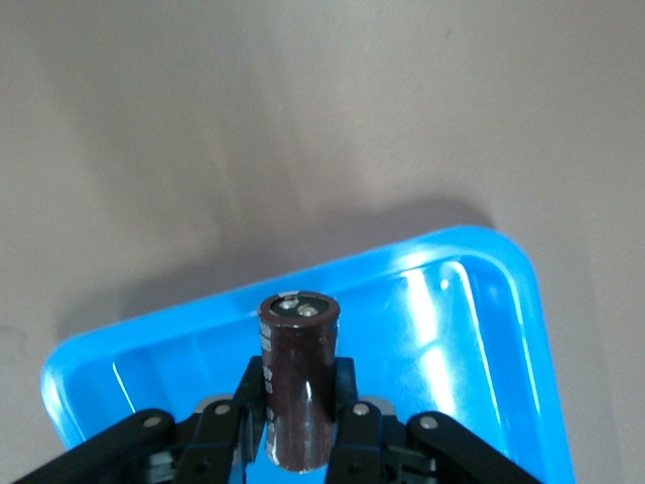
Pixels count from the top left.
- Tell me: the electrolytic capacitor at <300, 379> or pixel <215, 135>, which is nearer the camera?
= electrolytic capacitor at <300, 379>
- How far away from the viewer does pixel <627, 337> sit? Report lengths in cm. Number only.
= 22.4
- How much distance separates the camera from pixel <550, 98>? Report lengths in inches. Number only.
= 7.7
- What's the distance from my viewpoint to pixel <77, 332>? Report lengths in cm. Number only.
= 23.2
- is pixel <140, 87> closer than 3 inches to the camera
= Nope
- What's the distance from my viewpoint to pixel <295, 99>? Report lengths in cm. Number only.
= 19.9
